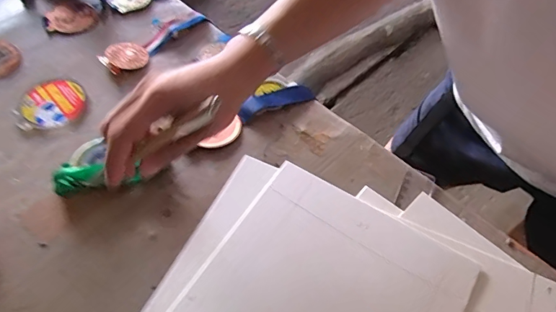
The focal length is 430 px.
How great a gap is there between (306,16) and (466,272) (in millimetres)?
267

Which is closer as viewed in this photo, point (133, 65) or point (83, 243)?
point (83, 243)

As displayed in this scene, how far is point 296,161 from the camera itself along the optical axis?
451mm

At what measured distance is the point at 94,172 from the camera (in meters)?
0.430

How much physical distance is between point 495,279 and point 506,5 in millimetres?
236

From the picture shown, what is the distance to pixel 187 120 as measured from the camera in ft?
1.109

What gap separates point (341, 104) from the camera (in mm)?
1534

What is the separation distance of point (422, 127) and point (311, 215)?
0.272 meters

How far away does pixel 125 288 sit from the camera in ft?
1.233

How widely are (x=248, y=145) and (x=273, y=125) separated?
43 mm

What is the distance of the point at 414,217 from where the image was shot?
41.4cm

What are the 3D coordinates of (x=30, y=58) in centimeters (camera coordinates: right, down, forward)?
(-31.6, -12.6, 53.4)

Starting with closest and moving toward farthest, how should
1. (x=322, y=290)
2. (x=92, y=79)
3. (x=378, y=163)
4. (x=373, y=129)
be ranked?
(x=322, y=290) → (x=378, y=163) → (x=92, y=79) → (x=373, y=129)

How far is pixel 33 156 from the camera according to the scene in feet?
1.489

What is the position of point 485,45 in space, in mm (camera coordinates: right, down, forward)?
(148, -79, 301)

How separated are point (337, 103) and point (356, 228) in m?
1.166

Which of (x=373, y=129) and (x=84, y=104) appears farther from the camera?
(x=373, y=129)

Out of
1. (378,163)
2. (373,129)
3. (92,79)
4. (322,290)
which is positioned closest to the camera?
(322,290)

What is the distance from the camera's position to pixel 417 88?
1587 mm

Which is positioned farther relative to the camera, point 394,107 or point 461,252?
point 394,107

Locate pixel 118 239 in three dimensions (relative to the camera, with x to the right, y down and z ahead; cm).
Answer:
(-14.9, 7.7, 40.3)

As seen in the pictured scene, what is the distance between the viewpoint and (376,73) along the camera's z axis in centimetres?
161.3

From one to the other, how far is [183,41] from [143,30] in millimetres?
60
